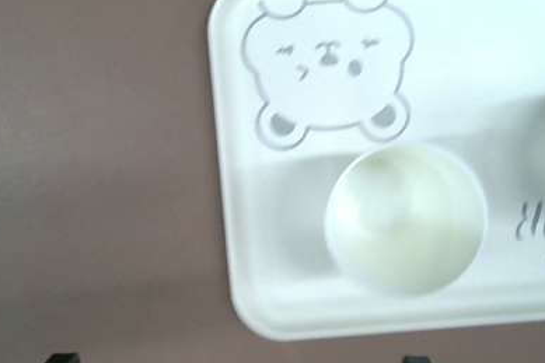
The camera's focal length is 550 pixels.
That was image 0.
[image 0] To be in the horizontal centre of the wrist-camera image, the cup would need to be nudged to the left.
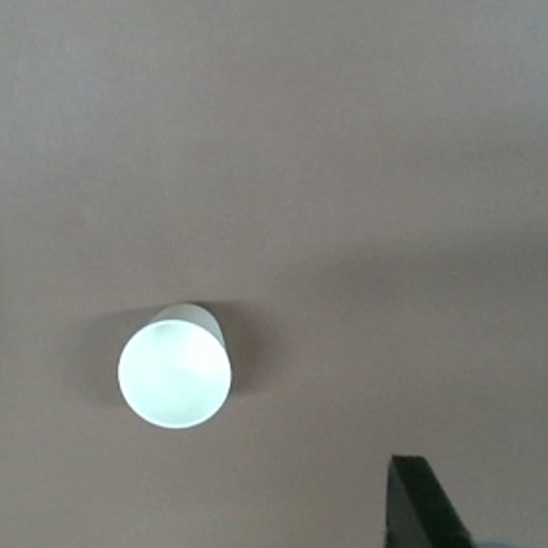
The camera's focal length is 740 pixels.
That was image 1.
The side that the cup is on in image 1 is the left.
